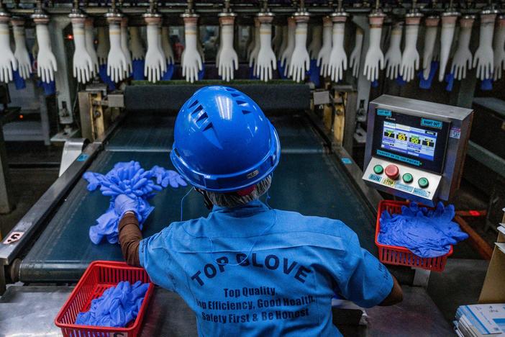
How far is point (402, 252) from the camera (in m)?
1.315
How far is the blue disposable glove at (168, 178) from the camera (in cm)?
194.2
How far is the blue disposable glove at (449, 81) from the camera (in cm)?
246.9
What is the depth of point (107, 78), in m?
2.547
